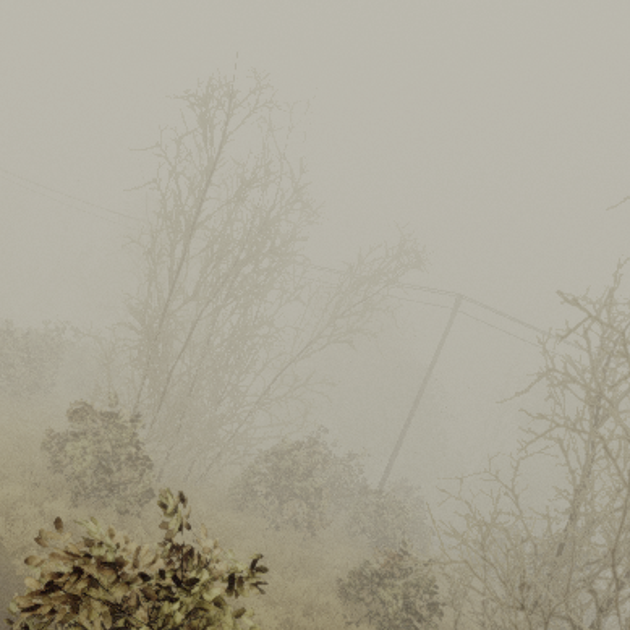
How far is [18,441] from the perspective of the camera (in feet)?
41.1

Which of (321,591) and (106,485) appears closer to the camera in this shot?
(106,485)

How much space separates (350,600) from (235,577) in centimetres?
900

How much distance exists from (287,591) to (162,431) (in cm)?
567

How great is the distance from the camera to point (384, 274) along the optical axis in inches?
715

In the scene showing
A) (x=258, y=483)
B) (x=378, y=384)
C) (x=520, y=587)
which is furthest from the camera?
(x=378, y=384)

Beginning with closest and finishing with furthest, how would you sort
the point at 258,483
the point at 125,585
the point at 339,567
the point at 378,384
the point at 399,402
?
1. the point at 125,585
2. the point at 339,567
3. the point at 258,483
4. the point at 399,402
5. the point at 378,384

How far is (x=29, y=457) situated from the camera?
1138 cm

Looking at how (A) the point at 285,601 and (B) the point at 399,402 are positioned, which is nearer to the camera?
(A) the point at 285,601

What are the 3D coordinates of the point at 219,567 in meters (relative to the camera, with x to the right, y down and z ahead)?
(-0.76, 2.04, 3.85)

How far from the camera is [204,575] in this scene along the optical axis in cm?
325

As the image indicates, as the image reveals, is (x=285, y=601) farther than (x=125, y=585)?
Yes

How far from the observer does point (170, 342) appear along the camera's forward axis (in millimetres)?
13963

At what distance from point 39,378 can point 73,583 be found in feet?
65.8

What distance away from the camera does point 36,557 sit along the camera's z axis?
3124 millimetres

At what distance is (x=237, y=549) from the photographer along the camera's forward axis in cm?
1094

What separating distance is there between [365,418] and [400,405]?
5.32m
